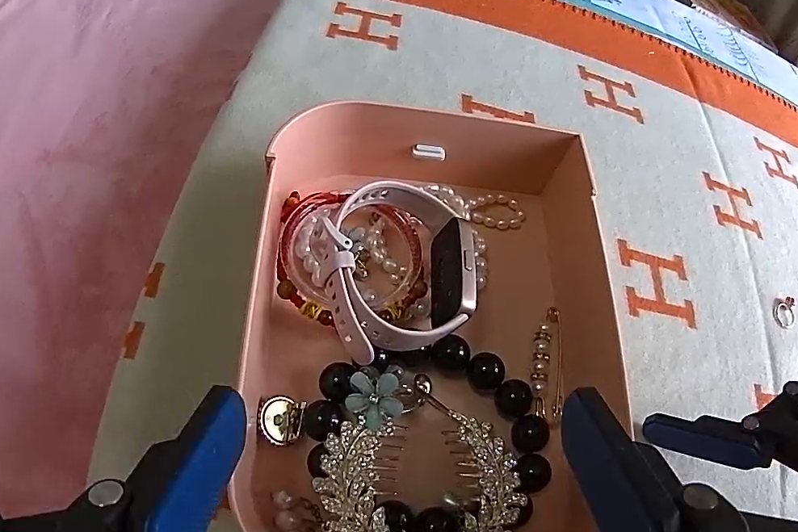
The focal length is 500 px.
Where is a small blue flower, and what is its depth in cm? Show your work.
Position in the image: (375, 404)
Edge pixels: (353, 374), (396, 417)
Size in pixels = sqrt((396 - 353)^2 + (417 - 374)^2) = 61 px
Actual size: about 2.1 cm
Distance = focal length * actual size / size in pixels = 500 * 2.1 / 61 = 17.2 cm
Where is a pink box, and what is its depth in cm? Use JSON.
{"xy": [340, 146], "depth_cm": 21.3}
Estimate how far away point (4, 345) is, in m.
0.278
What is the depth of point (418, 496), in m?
0.163
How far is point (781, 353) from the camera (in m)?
0.227
